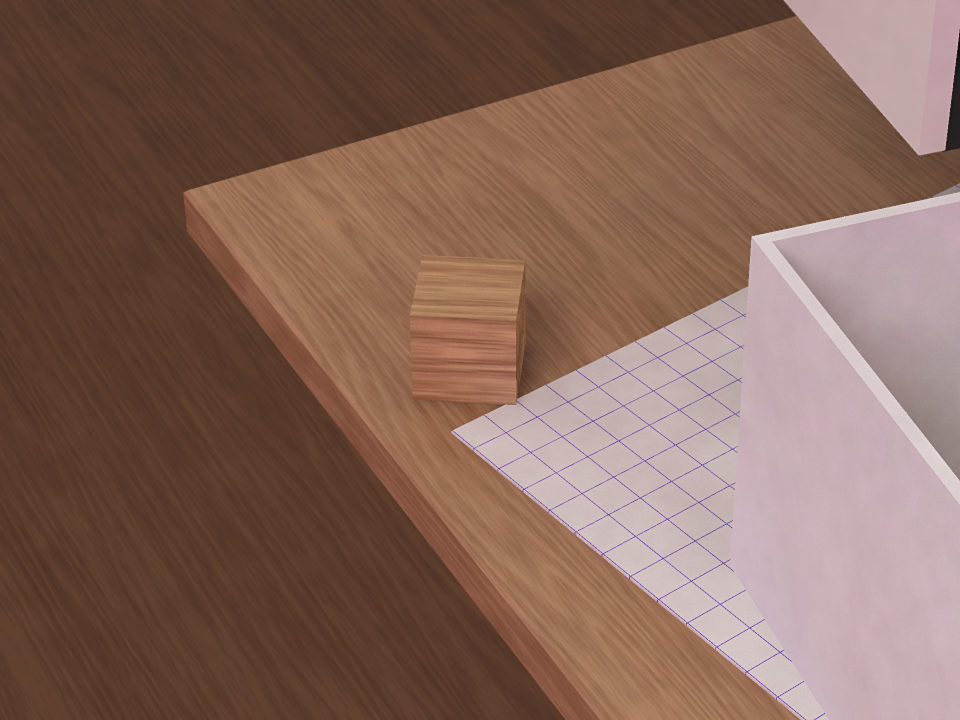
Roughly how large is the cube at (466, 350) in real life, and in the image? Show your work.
Physical span ≈ 6.8 cm
Edges: (464, 401), (470, 257)
Apparent span = √((470 − 464)² + (401 − 257)²) = 144 px
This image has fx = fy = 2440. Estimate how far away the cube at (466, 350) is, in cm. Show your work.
Depth = focal length × physical span / apparent span = 2440 × 6.8 / 144 = 115.2 cm
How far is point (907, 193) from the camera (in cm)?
127.5
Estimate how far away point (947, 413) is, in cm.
102.7
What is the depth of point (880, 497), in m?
0.877
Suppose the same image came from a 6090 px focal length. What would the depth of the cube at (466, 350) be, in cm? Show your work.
Depth = focal length × physical span / apparent span = 6090 × 6.8 / 144 = 287.6 cm
